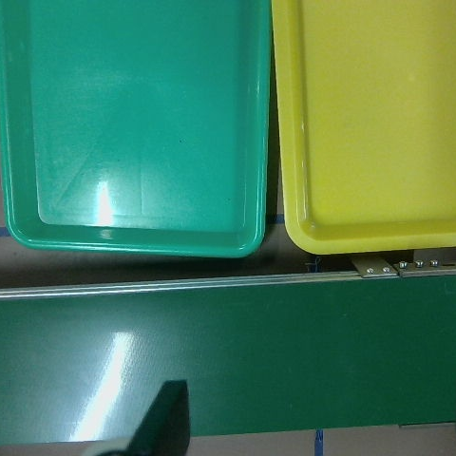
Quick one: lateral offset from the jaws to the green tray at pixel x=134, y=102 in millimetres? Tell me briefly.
161 mm to the left.

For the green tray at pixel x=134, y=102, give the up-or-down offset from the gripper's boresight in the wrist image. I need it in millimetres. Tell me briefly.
You need 149 mm up.

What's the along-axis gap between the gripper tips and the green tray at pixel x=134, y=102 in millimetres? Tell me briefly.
About 288 mm, forward only.

